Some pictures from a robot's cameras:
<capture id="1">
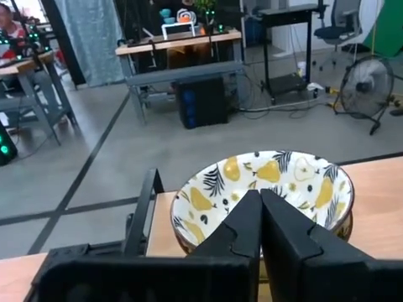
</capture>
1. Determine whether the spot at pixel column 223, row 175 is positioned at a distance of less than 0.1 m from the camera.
no
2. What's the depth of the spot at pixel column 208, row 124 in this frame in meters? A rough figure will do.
about 2.7 m
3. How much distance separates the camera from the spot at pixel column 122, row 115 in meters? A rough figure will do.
about 3.3 m
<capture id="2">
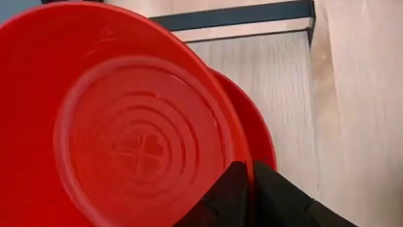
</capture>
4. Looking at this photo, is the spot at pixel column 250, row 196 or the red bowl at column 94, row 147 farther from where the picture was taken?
the red bowl at column 94, row 147
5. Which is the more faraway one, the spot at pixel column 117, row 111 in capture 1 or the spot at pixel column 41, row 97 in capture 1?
the spot at pixel column 117, row 111 in capture 1
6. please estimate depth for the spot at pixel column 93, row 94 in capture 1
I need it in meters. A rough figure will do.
about 4.3 m
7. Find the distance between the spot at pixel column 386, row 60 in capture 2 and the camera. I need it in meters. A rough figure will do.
about 0.3 m
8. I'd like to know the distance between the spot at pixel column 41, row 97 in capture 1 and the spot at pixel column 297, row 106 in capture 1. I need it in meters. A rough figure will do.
about 2.6 m
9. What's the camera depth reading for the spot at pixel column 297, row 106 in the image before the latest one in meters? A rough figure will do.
about 2.9 m
